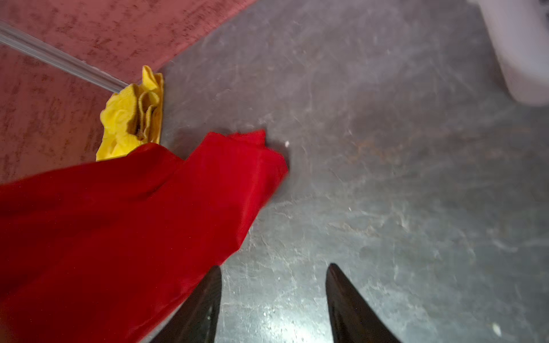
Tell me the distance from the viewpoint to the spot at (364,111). It's about 21.1 cm away.
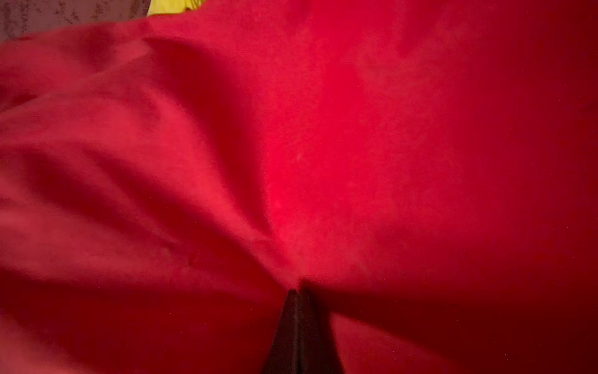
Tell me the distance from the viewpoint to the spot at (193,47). It's about 9.6 cm away.
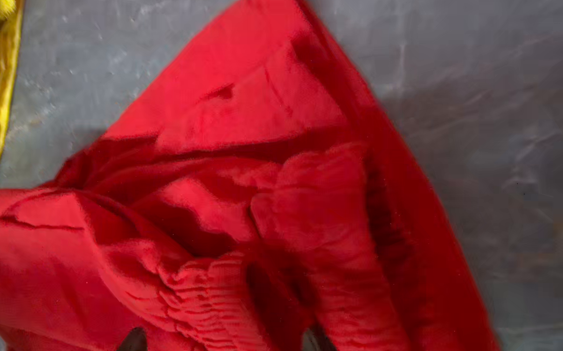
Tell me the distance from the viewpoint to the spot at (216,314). It's about 13.2 cm away.
